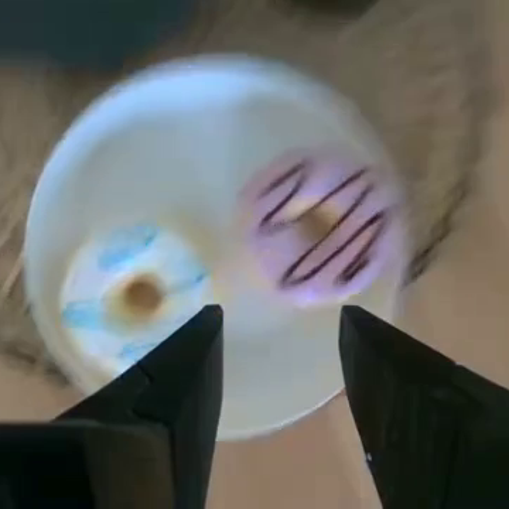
To slide the white plate seen at [157, 156] to the nearest side edge of the photo, which way should it move, left or right?
Answer:
Left.
Measured horizontally, which side edge of the photo is a longer distance from the white plate seen at [157, 156]: left or right?
Answer:
Right.
